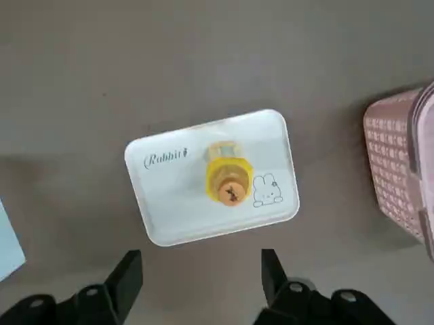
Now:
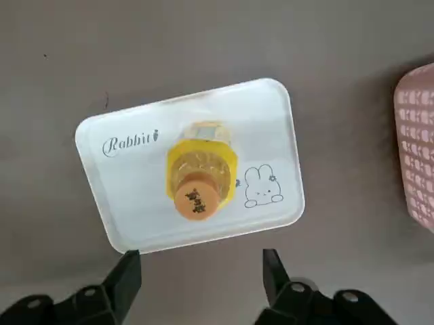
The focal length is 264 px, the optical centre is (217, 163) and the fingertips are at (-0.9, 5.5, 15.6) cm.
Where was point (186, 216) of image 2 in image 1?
[225, 203]
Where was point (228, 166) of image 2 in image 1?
[248, 173]
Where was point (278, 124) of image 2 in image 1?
[277, 143]
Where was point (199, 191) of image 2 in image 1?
[233, 189]
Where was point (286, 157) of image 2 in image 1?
[284, 167]
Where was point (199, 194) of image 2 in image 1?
[234, 190]
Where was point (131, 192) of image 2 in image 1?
[166, 196]
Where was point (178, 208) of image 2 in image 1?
[221, 199]
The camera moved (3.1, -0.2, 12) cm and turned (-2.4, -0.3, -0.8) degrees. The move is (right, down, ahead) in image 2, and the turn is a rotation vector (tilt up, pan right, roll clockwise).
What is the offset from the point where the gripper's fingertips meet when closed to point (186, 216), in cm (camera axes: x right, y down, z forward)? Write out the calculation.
Same point in image 1: (225, 203)
Lens distortion: small
Without the rotation = (225, 203) rotated by (2.4, 0.3, 0.8) degrees = (226, 192)
Parallax in x = 226 - 186 = 40 px
Pixels from centre = 226 - 217 = 9 px
Depth = (focal length * move right - pixels from centre * move ahead) / parallax = (264 * 3.1 - 9 * 12) / 40 = (818.4 - 108) / 40 = 710.4 / 40 = 17.8 cm
Right of the camera = (x - centre x) * depth / focal length = (186 - 217) * 17.8 / 264 = -2.1 cm
Down from the camera = (y - centre y) * depth / focal length = (216 - 163) * 17.8 / 264 = 3.6 cm
From the fingertips = (right, down, depth) - fingertips = (-2.1, 3.6, 17.8) - (-0.9, 5.5, 15.6) = (-1.2, -1.9, 2.2) cm
Between the fingers? no
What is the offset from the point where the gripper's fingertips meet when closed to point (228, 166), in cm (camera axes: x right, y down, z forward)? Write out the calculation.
Same point in image 1: (248, 173)
Lens distortion: small
Without the rotation = (248, 173) rotated by (2.4, 0.3, 0.8) degrees = (249, 162)
Parallax in x = 249 - 228 = 21 px
Pixels from centre = 249 - 217 = 32 px
Depth = (focal length * move right - pixels from centre * move ahead) / parallax = (264 * 3.1 - 32 * 12) / 21 = (818.4 - 384) / 21 = 434.4 / 21 = 20.7 cm
Right of the camera = (x - centre x) * depth / focal length = (228 - 217) * 20.7 / 264 = 0.9 cm
Down from the camera = (y - centre y) * depth / focal length = (166 - 163) * 20.7 / 264 = 0.2 cm
From the fingertips = (right, down, depth) - fingertips = (0.9, 0.2, 20.7) - (-0.9, 5.5, 15.6) = (1.8, -5.3, 5.1) cm
Between the fingers? no
